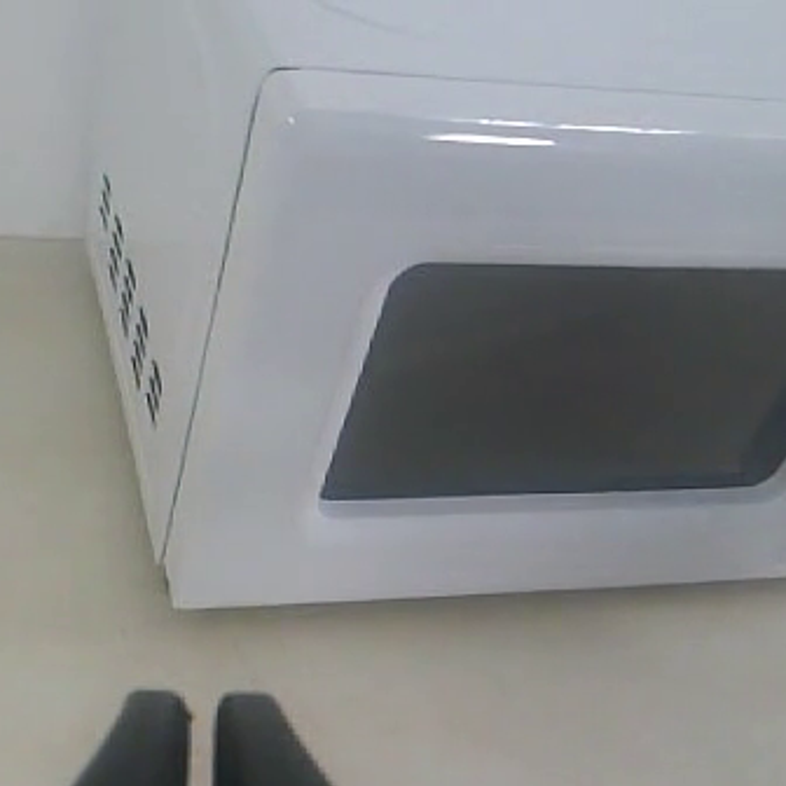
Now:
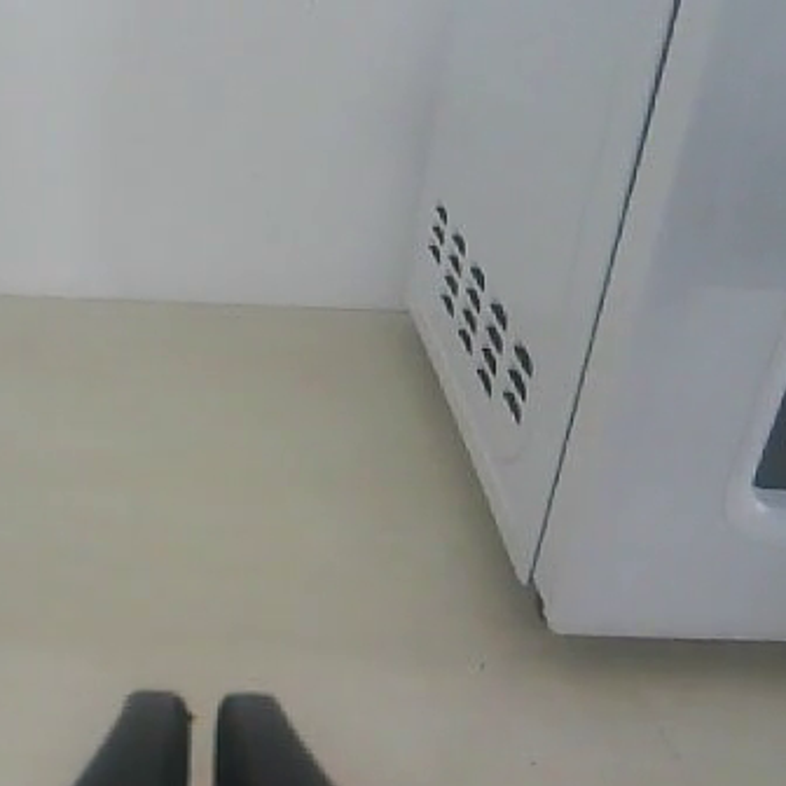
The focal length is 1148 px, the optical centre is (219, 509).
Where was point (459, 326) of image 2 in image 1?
[119, 304]
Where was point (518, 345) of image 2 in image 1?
[153, 360]
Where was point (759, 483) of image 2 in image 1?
[323, 496]
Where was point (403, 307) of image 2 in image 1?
[82, 240]
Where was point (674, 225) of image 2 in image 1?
[244, 337]
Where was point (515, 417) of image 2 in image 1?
[153, 422]
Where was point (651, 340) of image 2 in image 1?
[234, 412]
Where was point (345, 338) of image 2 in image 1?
[26, 277]
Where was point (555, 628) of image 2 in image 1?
[177, 604]
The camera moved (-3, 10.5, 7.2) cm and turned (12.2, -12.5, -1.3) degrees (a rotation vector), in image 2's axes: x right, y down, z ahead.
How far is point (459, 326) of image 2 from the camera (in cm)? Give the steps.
In image 1: (119, 304)
Lens distortion: small
Corrected for the turn = (119, 304) rotated by (-12.2, 12.5, 1.3) degrees = (373, 552)
Disparity in y = 552 - 326 = 226 px
Pixels from centre = 552 - 509 = 43 px
Depth = (focal length × move down - pixels from centre × move ahead) / disparity = (1148 × 10.5 - 43 × 7.2) / 226 = (12054 - 309.6) / 226 = 11744.4 / 226 = 52.0 cm
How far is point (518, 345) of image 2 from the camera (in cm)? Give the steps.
In image 1: (153, 360)
Lens distortion: small
Corrected for the turn = (153, 360) rotated by (-12.2, 12.5, 1.3) degrees = (406, 608)
Disparity in y = 608 - 345 = 263 px
Pixels from centre = 608 - 509 = 99 px
Depth = (focal length × move down - pixels from centre × move ahead) / disparity = (1148 × 10.5 - 99 × 7.2) / 263 = (12054 - 712.8) / 263 = 11341.2 / 263 = 43.1 cm
